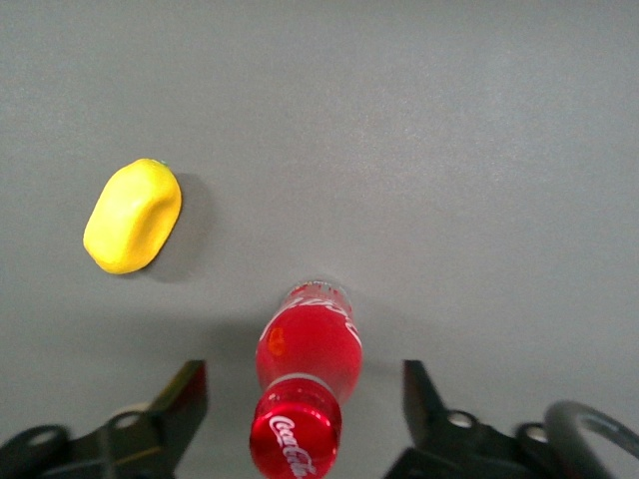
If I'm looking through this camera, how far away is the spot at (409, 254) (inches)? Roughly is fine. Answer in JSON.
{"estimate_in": 11}
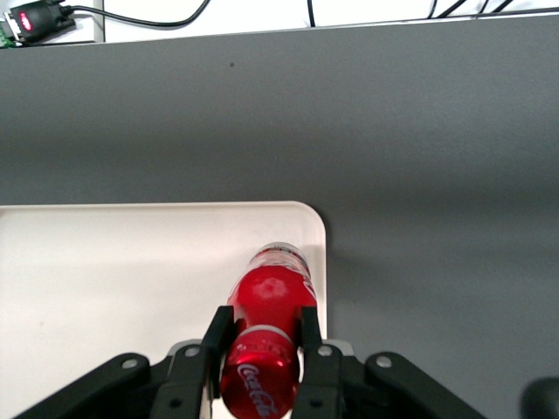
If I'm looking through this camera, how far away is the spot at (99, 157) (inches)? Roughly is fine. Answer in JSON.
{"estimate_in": 14}
